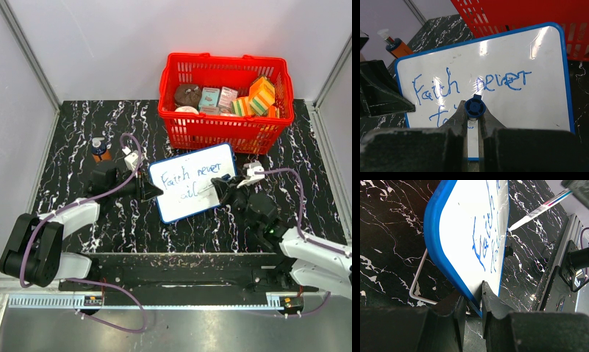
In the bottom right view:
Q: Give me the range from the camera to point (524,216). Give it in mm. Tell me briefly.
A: 417 mm or so.
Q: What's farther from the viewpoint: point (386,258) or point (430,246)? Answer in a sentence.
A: Point (386,258) is further.
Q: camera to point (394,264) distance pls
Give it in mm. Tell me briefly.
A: 200 mm, roughly.
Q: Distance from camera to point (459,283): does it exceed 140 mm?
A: No
